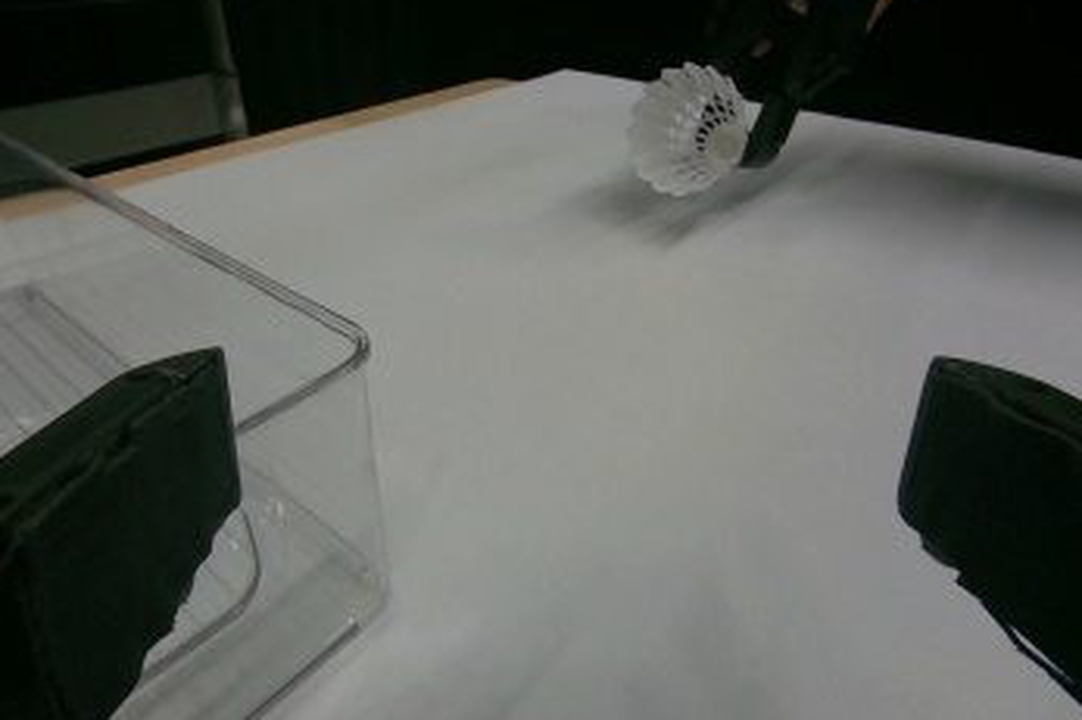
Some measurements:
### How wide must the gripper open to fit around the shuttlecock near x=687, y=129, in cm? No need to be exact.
7 centimetres

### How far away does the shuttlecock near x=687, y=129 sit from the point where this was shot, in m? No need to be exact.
0.37 metres

